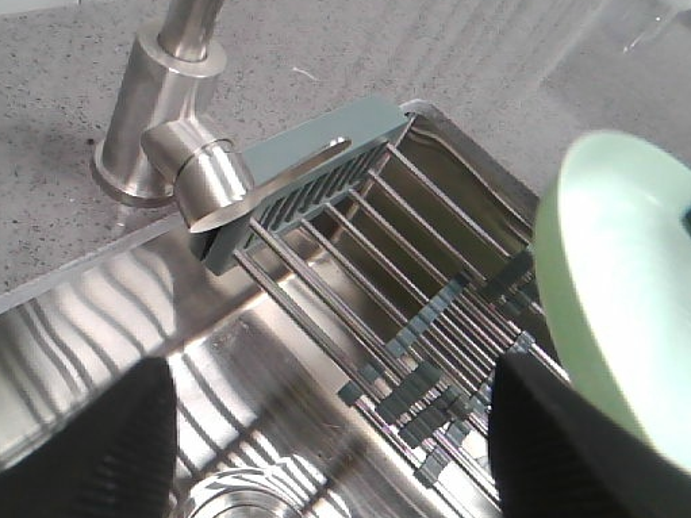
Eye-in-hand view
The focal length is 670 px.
fingertips to the plain pale mint-green plate under 100 mm?
A) Yes B) No
Answer:
B
